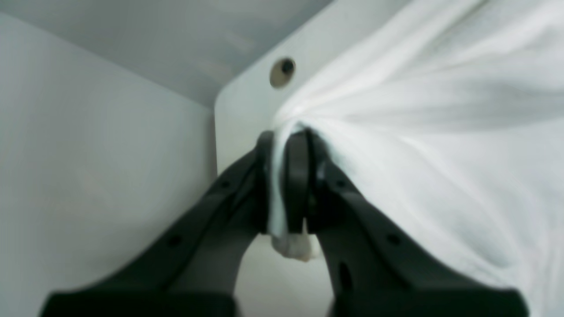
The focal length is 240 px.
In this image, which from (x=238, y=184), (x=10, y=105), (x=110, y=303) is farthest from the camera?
(x=10, y=105)

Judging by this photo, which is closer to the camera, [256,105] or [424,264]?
[424,264]

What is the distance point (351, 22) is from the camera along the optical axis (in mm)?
405

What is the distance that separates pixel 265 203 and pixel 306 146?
3.0cm

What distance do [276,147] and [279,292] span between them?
1.192 feet

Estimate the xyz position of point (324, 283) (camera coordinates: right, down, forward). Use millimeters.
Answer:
(54, 179, 347)

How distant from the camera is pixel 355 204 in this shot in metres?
0.075

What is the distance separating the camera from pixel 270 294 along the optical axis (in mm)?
400

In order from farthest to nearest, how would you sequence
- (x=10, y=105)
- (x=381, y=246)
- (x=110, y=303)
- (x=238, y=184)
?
(x=10, y=105) → (x=238, y=184) → (x=381, y=246) → (x=110, y=303)

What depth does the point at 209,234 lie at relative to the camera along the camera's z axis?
6.7 centimetres

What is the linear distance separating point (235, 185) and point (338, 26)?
1.414 ft

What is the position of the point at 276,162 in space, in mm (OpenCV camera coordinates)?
(-4, 0, 100)

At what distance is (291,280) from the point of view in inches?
15.03

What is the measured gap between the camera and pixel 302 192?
0.306 ft

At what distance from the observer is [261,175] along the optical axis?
97mm

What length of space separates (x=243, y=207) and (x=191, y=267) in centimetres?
3.1

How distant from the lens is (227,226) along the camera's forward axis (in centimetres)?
7.7

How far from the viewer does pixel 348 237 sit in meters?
0.075

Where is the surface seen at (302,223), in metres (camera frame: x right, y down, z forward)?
(0.006, 0.026, 0.098)

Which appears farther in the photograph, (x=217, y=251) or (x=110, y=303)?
(x=217, y=251)

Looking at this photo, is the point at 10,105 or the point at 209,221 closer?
the point at 209,221

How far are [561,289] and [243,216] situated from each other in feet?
0.876

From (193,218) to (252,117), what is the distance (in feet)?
1.530
